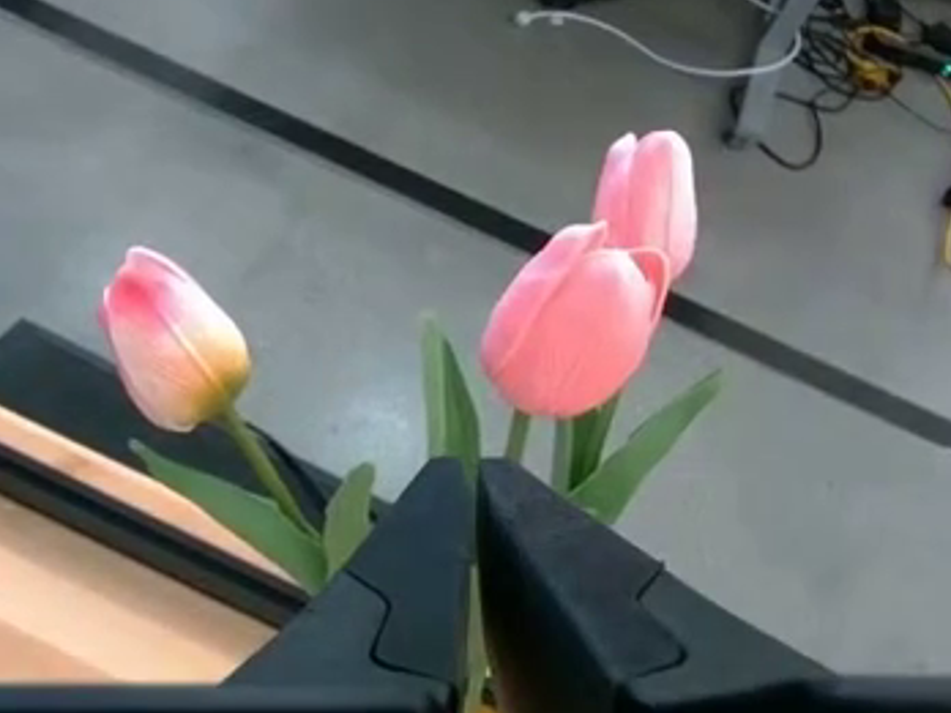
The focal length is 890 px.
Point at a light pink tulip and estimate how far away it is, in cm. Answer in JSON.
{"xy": [583, 301], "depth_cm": 18.3}
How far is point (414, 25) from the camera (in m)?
2.055
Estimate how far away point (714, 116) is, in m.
2.089
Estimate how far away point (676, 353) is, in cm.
169.5
